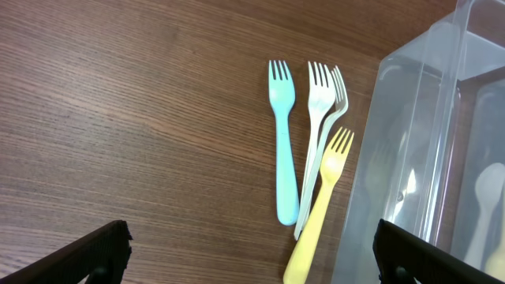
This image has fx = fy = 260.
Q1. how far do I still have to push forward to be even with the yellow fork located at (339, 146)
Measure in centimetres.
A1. about 16.1 cm

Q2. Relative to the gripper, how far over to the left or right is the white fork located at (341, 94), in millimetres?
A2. right: 86 mm

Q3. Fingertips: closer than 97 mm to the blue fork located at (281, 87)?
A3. no

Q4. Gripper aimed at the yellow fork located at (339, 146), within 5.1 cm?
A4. no

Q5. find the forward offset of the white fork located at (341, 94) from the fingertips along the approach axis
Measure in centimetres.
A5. about 17.4 cm

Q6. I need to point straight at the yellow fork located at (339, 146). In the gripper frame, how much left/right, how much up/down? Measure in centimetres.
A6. right: 8.8 cm / down: 4.6 cm

